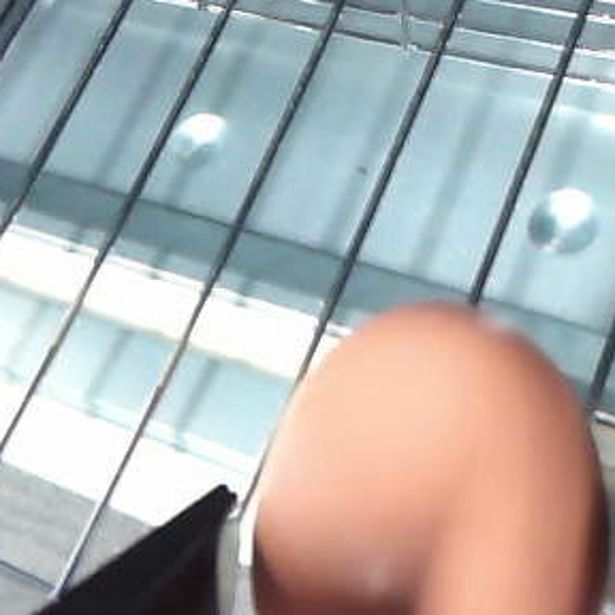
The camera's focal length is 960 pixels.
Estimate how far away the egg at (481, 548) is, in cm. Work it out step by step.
Real size ≈ 4.0 cm
Edges: (255, 548), (605, 548)
Apparent size = 605 - 255 = 350 px
Depth = focal length * real size / apparent size = 960 * 4.0 / 350 = 11.0 cm
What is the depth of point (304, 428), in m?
0.115
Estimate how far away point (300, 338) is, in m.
0.206
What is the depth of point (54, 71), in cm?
28.0
